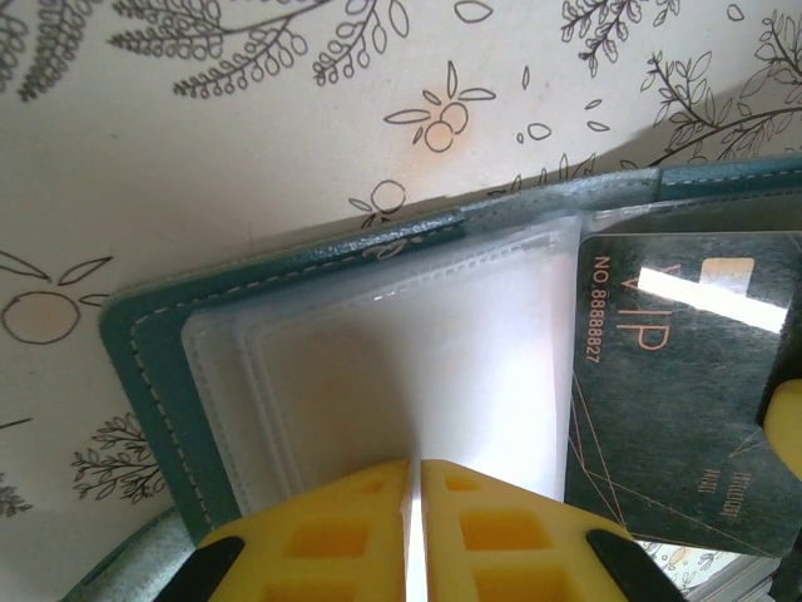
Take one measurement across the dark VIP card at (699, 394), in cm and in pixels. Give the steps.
Real span ≈ 3.9 cm
Edge pixels: (573, 394), (771, 394)
Span in the image = 771 − 573 = 198 px
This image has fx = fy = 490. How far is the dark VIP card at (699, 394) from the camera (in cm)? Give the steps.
Distance from the camera = focal length × real span / span in the image = 490 × 3.9 / 198 = 9.7 cm
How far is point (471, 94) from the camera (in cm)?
7.9
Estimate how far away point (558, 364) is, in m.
0.099
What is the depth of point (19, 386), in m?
0.067
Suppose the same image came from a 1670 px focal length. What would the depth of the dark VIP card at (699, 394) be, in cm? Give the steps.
Distance from the camera = focal length × real span / span in the image = 1670 × 3.9 / 198 = 32.9 cm
